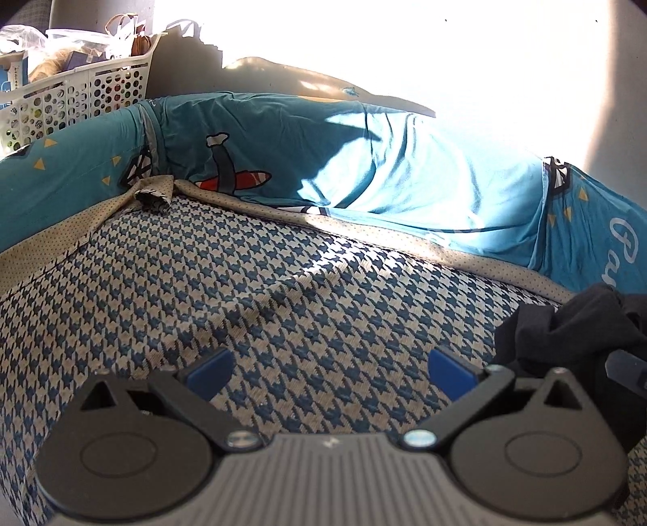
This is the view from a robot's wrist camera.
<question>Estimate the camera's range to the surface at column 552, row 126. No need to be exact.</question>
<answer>0.34 metres</answer>
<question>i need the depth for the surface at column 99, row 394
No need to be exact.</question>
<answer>0.07 metres</answer>
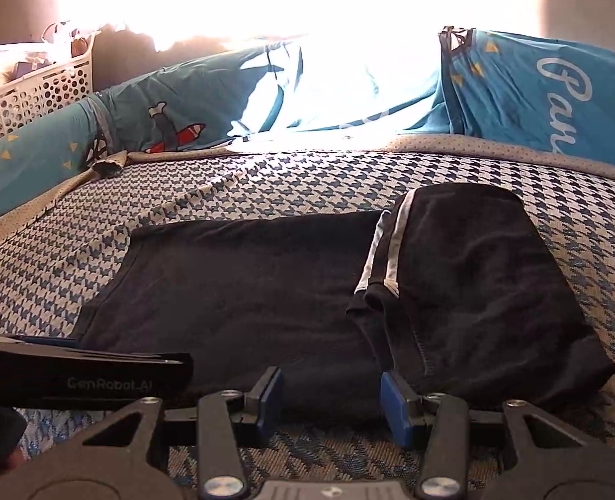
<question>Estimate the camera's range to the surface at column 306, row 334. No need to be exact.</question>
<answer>0.22 metres</answer>
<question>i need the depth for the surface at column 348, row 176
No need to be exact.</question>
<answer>0.43 metres</answer>
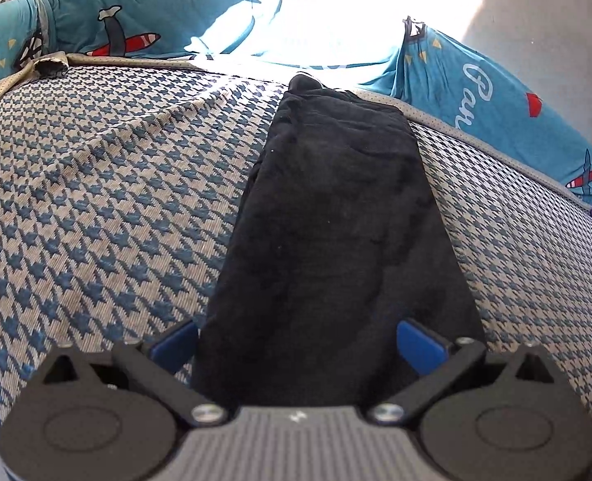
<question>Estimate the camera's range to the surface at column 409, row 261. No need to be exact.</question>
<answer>0.24 metres</answer>
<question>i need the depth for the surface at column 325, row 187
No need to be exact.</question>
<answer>0.27 metres</answer>
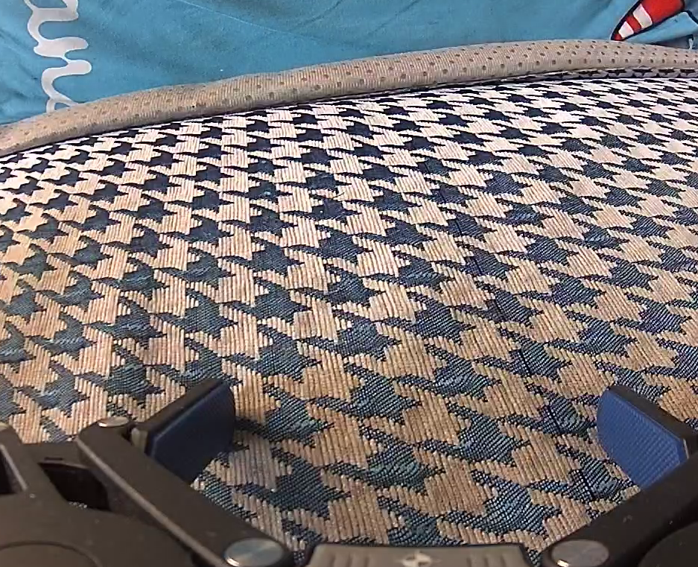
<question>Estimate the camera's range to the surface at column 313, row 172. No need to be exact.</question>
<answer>0.24 metres</answer>
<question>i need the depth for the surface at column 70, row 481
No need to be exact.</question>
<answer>0.08 metres</answer>
